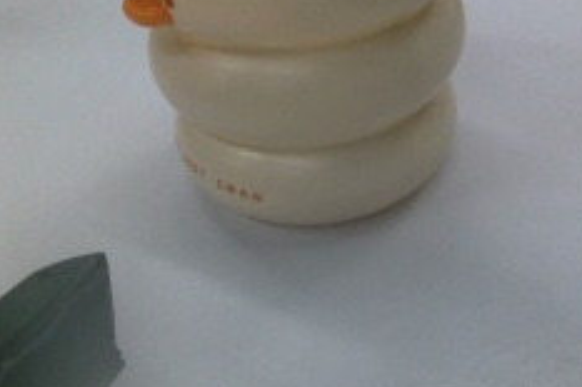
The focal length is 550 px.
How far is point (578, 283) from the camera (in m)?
0.161
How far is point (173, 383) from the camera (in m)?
0.152
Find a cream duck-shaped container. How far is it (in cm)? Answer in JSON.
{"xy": [305, 43], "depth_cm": 13.7}
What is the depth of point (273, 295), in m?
0.169
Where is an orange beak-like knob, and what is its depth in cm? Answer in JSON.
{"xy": [146, 3], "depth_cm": 13.6}
